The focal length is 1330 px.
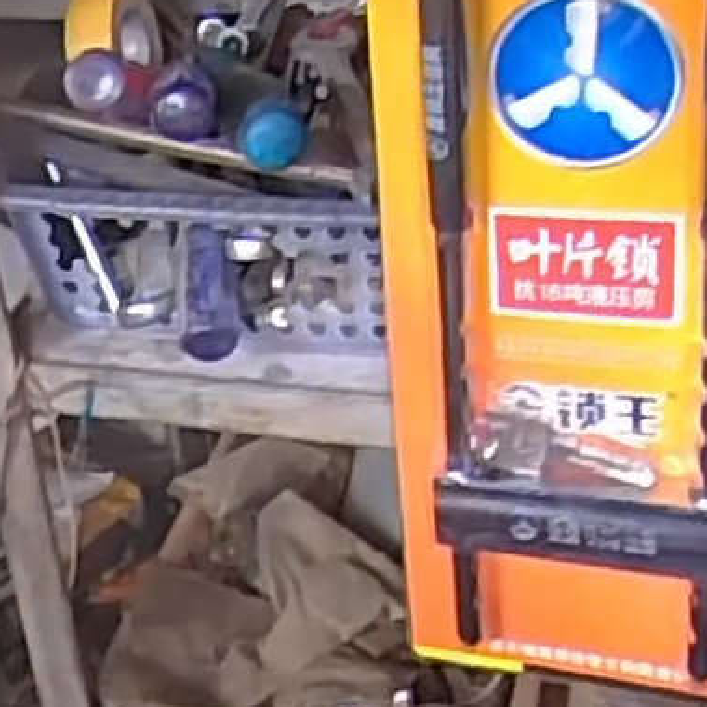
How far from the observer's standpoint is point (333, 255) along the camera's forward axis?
1.744ft

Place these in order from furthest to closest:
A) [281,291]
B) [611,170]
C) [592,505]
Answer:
[281,291] → [592,505] → [611,170]

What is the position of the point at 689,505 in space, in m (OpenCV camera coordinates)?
(0.122, 0.054, 0.506)

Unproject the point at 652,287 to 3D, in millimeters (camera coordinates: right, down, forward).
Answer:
(103, -23, 471)

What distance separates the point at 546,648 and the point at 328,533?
0.620 ft

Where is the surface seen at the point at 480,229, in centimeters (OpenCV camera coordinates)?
(4.5, -4.4, 47.2)

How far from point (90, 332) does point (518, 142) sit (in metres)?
0.224

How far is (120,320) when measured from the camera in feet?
1.855

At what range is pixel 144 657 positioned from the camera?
70.2 centimetres

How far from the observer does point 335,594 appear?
2.289 ft

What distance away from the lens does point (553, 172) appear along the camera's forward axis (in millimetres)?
458

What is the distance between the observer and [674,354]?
48.5cm

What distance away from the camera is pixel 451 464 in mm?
518

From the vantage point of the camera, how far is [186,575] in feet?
2.491

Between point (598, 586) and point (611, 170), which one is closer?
point (611, 170)

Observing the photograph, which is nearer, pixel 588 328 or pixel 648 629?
pixel 588 328

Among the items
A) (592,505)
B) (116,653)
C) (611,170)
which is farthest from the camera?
(116,653)

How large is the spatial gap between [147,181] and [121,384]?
8.9 cm

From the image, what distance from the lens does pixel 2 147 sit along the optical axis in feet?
1.795

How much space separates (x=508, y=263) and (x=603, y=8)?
0.323 feet

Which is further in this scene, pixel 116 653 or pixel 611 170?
pixel 116 653

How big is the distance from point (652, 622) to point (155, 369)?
0.220 metres

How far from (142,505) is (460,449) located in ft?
1.589
